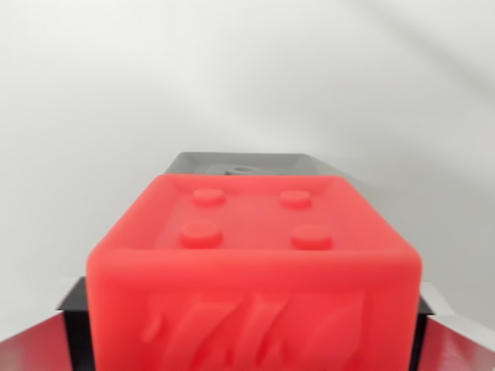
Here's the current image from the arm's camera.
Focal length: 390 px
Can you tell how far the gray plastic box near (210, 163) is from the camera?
6.2 inches.
